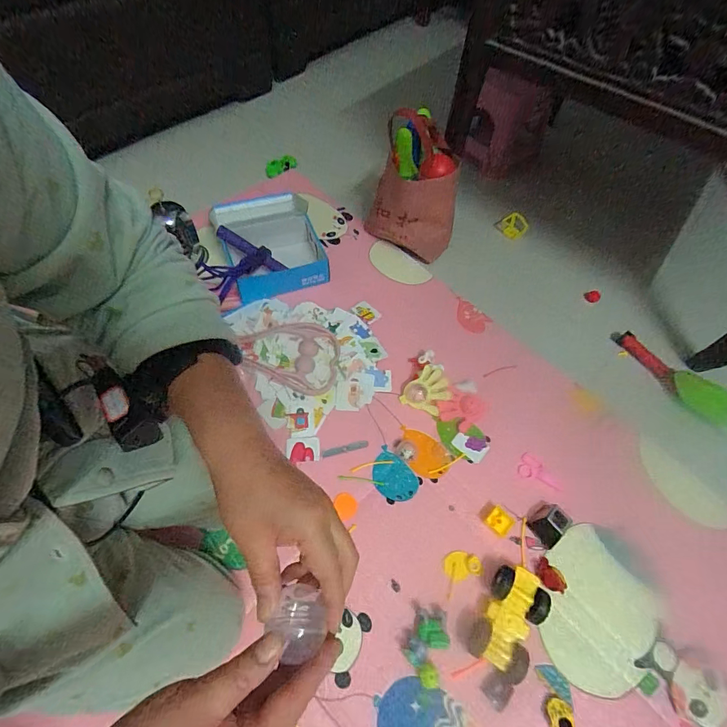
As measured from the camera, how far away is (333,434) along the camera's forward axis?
801mm

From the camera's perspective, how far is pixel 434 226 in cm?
102.5

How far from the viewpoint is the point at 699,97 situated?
0.713 m

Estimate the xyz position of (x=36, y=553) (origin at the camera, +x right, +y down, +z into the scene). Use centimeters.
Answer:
(-27.8, 16.2, 32.5)

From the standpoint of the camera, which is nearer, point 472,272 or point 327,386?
point 327,386

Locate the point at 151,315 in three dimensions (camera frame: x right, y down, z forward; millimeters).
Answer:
(-170, -39, 306)

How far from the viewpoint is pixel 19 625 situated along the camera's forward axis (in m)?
0.328

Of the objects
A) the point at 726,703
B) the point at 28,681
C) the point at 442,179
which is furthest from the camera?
the point at 442,179

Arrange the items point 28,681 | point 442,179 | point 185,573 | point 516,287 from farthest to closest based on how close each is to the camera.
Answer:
point 516,287 > point 442,179 > point 185,573 > point 28,681

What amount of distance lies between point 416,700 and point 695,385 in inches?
35.87

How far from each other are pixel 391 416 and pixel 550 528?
367mm

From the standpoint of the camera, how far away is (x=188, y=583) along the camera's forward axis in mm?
522

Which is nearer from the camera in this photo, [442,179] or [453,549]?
[453,549]

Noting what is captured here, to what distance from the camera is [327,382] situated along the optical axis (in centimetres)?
85.8

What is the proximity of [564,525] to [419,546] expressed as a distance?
10.74 inches

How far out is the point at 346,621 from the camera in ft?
2.087

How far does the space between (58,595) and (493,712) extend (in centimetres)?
62.7

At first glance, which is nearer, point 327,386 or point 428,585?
point 428,585

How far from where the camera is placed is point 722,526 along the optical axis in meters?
0.746

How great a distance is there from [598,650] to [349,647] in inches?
16.31

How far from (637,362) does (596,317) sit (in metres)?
0.162

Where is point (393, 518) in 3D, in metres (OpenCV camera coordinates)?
(0.056, 0.296, 0.726)

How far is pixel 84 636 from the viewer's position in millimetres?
369
